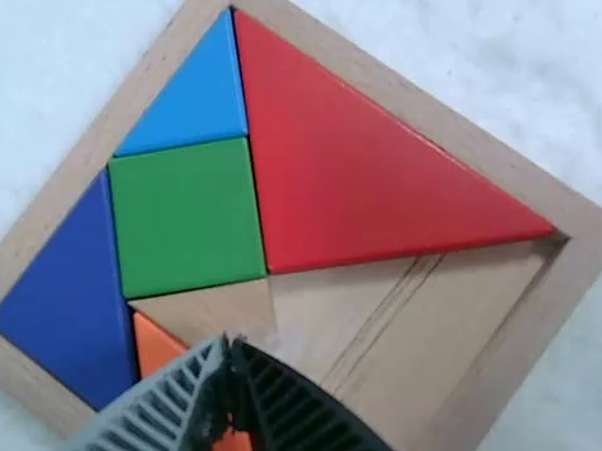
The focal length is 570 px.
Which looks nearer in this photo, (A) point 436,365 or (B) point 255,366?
(B) point 255,366

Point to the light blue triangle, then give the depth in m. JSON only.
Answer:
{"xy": [193, 93], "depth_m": 0.145}

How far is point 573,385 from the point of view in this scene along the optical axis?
141mm

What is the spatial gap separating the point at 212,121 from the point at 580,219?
91 mm

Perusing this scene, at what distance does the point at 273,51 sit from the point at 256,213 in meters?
0.042

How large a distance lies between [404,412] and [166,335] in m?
0.060

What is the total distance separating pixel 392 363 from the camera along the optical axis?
0.462ft

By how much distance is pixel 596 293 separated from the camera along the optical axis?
14.5cm

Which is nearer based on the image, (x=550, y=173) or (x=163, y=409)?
(x=163, y=409)

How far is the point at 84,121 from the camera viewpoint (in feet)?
0.507

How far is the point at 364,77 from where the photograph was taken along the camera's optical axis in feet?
0.484

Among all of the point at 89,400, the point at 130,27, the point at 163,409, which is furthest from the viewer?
the point at 130,27

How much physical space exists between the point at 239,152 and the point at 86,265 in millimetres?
47

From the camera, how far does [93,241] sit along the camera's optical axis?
0.138m

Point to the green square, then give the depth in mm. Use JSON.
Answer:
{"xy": [189, 215], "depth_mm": 139}

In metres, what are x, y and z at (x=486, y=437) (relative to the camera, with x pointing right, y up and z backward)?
(0.044, -0.051, -0.138)

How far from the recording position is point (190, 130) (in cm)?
14.3

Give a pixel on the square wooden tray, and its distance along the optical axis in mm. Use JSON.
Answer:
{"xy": [582, 247], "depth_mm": 141}

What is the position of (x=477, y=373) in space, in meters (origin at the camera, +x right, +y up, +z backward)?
(0.042, -0.036, -0.140)

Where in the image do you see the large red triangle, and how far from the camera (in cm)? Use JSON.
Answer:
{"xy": [365, 164], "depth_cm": 14.3}

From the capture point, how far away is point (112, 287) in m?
0.136
